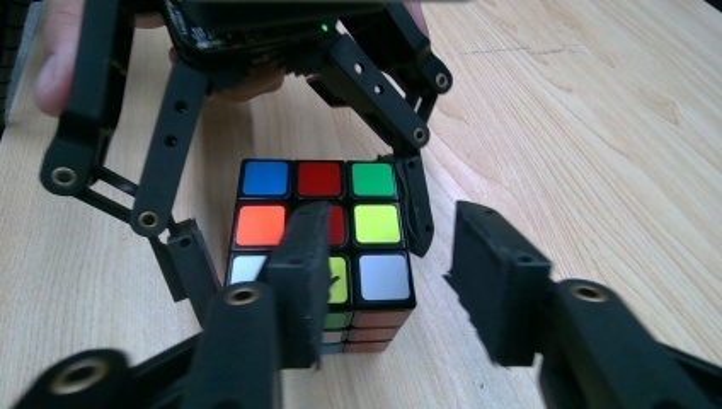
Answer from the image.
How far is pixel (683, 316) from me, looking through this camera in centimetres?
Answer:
17.7cm
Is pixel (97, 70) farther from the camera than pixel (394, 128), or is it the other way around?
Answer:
Pixel (394, 128)
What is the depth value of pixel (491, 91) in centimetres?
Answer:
25.8cm
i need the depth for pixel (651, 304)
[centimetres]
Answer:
17.9cm
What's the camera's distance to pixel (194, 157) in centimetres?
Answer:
19.8cm
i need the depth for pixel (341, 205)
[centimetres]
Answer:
10.6cm
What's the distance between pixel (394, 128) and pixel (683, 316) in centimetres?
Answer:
17.1cm
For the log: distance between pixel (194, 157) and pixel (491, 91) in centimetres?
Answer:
19.8cm
